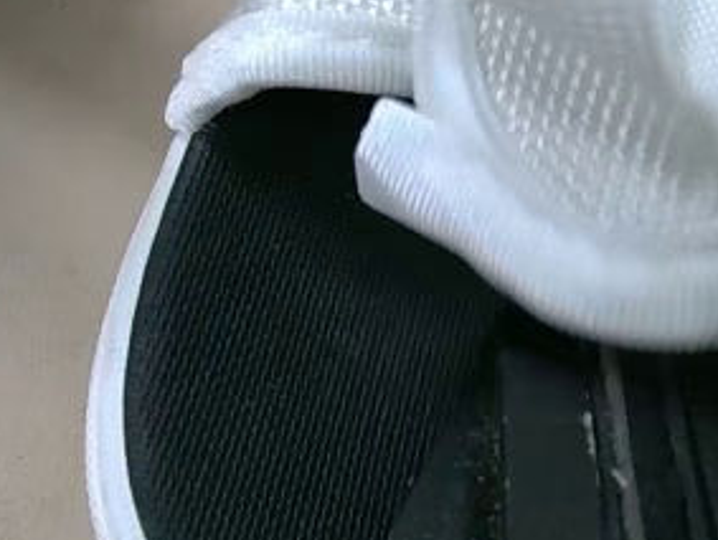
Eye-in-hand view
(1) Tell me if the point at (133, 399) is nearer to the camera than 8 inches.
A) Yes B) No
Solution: A
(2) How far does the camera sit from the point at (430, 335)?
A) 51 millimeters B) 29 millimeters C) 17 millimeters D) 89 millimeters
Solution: D
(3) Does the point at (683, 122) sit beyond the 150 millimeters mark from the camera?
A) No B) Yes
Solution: A
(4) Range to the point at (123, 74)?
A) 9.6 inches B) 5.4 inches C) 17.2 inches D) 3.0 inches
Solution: B
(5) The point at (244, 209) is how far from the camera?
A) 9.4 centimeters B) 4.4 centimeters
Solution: A
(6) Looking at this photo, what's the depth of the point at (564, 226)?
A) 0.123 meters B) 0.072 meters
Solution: B
